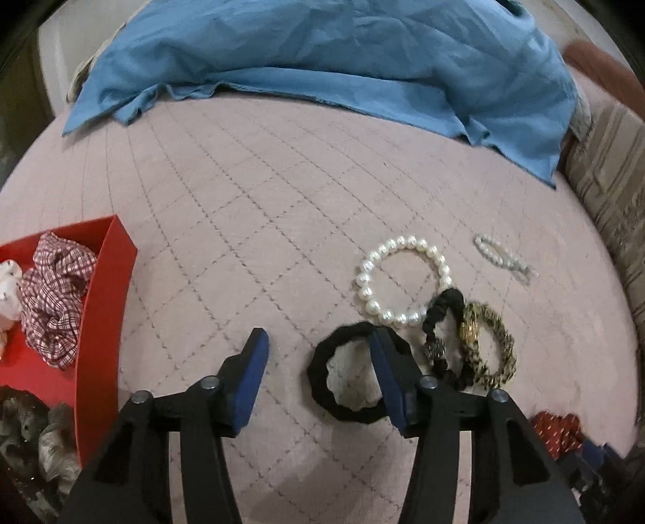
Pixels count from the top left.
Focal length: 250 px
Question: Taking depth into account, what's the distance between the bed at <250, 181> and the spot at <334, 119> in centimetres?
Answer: 15.0 cm.

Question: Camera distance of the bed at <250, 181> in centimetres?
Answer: 18.0 cm.

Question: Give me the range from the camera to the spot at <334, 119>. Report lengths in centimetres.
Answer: 25.4 cm.

